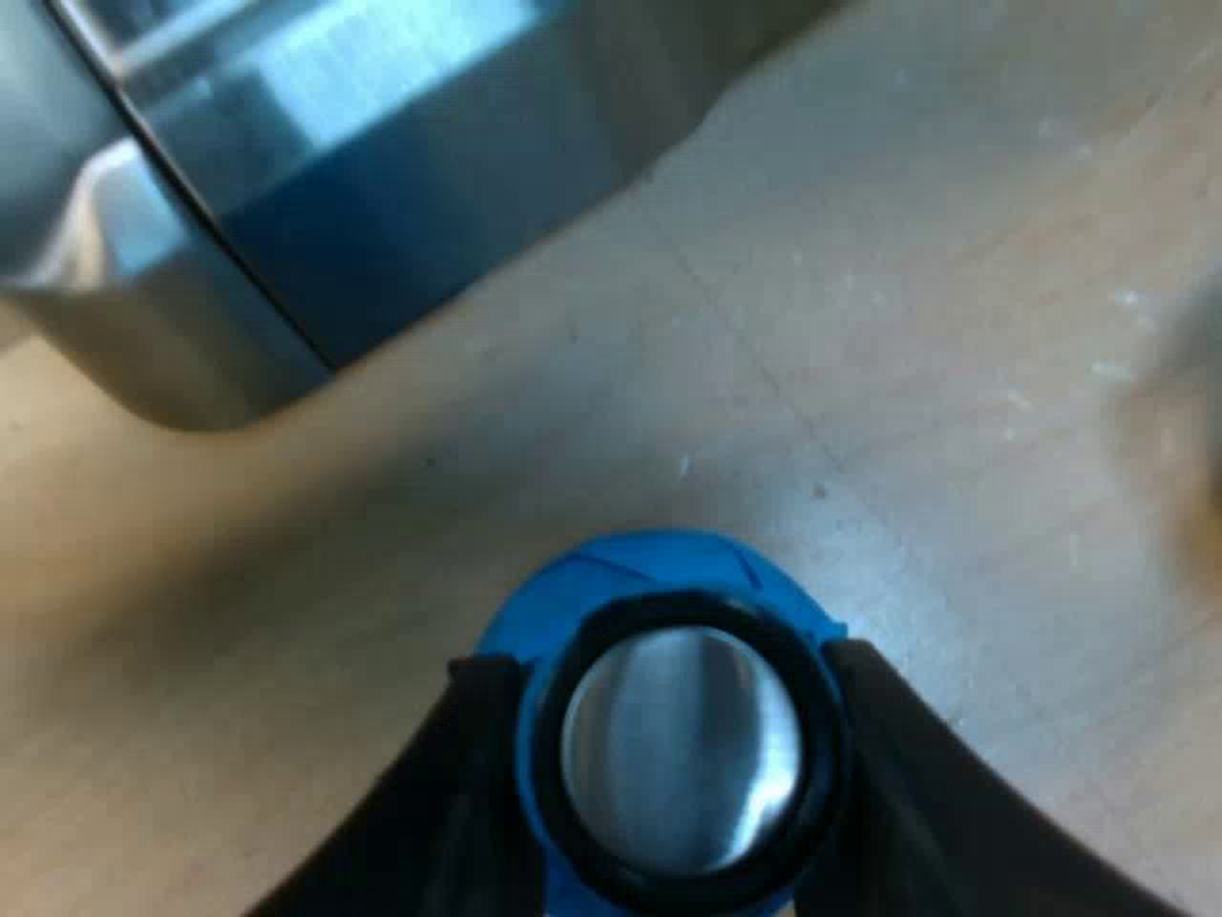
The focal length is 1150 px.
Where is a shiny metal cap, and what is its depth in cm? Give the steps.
Pixel: (680, 740)
Endpoints: (682, 627), (682, 875)
Size in the image = 875 - 627 = 248 px
Physical size ~ 1.8 cm
Distance = focal length * physical size / size in the image = 1150 * 1.8 / 248 = 8.3 cm
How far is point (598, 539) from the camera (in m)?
0.157
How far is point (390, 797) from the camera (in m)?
0.089
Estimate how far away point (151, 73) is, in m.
0.107
